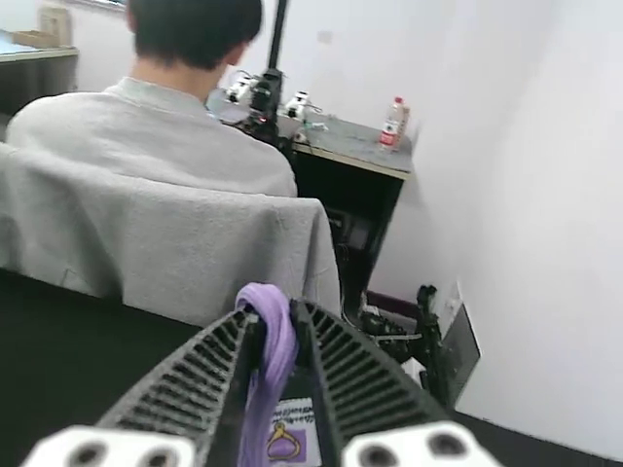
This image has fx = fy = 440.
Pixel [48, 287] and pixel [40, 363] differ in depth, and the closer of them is pixel [40, 363].
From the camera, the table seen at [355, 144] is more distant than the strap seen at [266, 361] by 1.84 m.
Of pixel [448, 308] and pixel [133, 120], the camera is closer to pixel [133, 120].
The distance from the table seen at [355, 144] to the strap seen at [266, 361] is 1.90 m.
